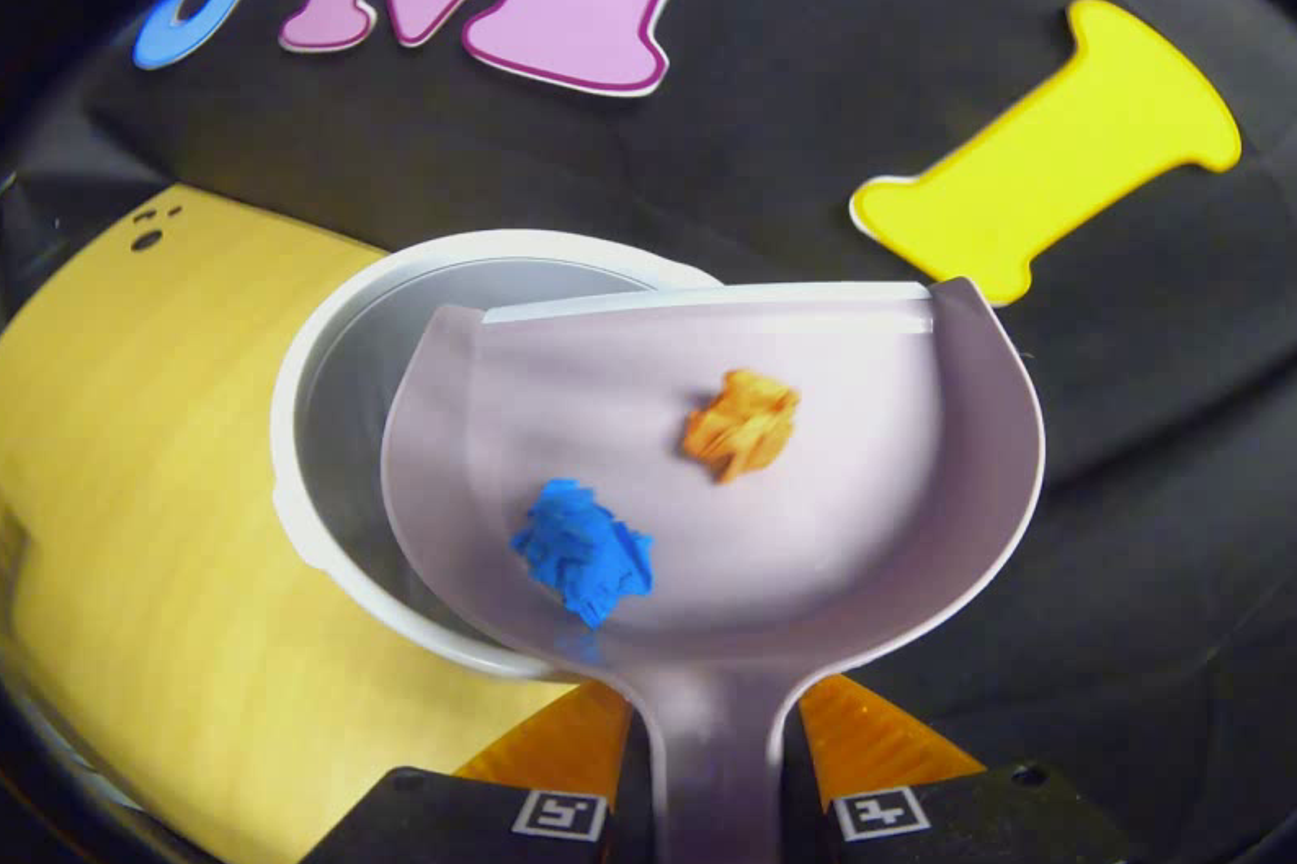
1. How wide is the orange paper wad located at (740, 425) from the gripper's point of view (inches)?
Roughly 1.2 inches.
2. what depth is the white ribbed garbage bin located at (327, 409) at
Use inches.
Roughly 7.1 inches.
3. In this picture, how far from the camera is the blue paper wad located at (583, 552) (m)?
Roughly 0.157 meters.
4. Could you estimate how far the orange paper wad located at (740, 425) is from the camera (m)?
Roughly 0.174 meters.
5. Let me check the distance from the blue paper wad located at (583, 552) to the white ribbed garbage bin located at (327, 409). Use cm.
Roughly 13.8 centimeters.
